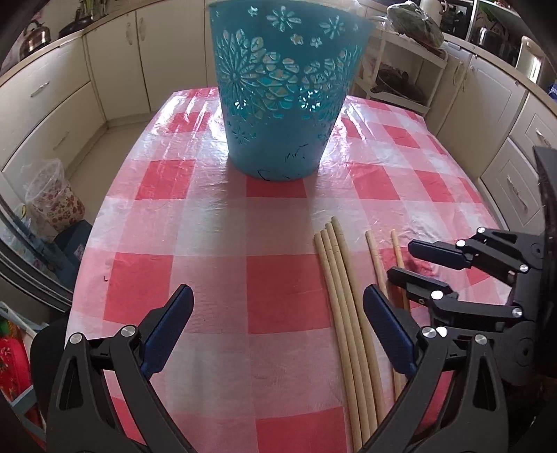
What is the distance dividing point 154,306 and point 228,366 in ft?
0.213

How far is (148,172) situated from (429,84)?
1.223 metres

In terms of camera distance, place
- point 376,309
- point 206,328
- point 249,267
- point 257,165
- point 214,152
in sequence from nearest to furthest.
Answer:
point 376,309 → point 206,328 → point 249,267 → point 257,165 → point 214,152

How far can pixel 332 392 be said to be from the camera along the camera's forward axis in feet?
0.336

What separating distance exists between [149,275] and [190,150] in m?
0.148

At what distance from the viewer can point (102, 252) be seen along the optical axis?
0.136 m

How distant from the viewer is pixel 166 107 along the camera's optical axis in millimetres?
272

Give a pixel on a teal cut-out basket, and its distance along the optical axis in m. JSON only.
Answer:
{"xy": [284, 87], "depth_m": 0.119}

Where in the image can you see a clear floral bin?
(52,198)

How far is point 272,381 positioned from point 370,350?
0.227 feet

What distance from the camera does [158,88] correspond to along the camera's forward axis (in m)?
0.871

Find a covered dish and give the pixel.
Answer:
[414,21]

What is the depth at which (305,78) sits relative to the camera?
11.4cm

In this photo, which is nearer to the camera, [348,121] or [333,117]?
[333,117]

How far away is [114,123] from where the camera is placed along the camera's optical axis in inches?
38.62

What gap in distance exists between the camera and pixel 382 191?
212 mm

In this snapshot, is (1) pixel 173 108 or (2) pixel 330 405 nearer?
(2) pixel 330 405

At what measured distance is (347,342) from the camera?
124 millimetres

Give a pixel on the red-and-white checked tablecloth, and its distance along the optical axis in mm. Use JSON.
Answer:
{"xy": [216, 223], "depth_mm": 169}

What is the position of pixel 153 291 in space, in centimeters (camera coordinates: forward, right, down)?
(12.9, -8.8, 4.6)

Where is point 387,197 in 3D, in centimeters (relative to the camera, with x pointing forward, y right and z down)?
(20.8, 11.9, -3.1)
